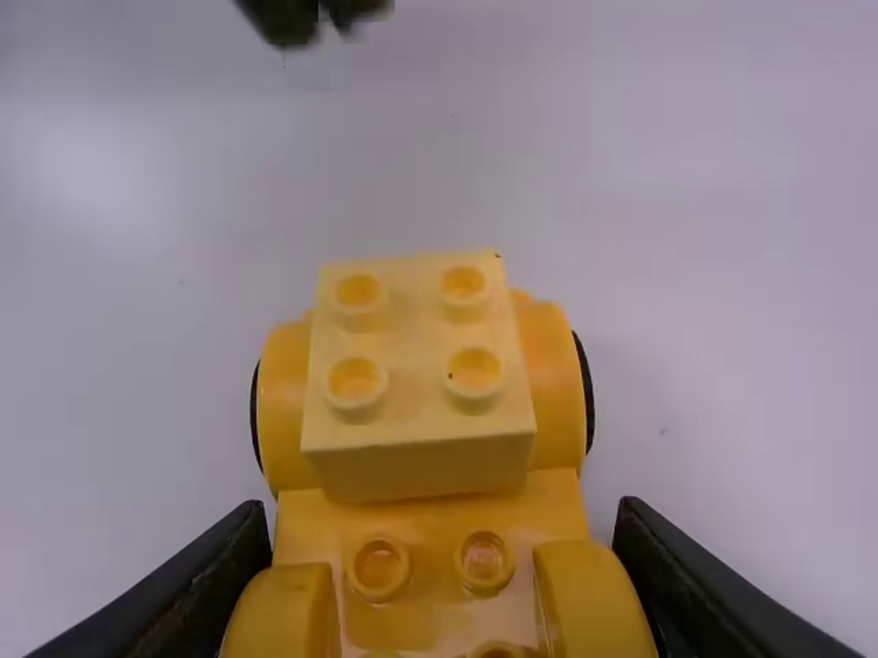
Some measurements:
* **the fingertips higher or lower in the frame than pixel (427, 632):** Higher.
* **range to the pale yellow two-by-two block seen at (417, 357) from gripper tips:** 3.4 centimeters.
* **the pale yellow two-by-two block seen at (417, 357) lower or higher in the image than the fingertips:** Higher.
